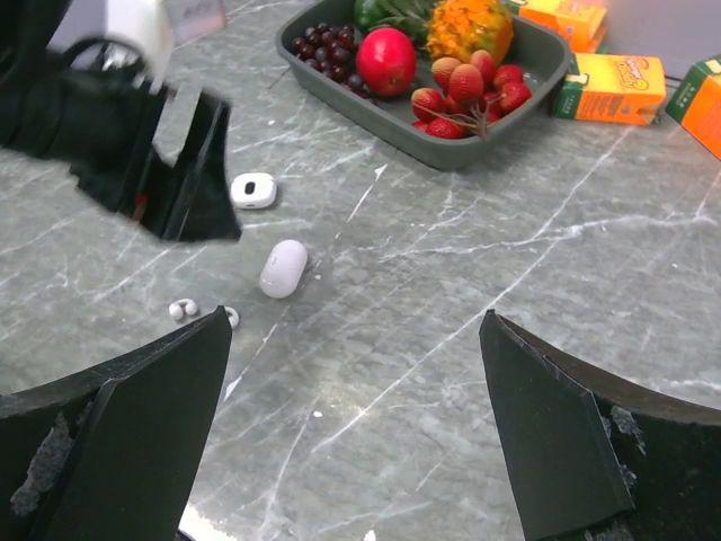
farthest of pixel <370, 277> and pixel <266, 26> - Pixel <266, 26>
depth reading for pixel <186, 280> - 19.0 inches
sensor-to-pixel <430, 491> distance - 14.2 inches
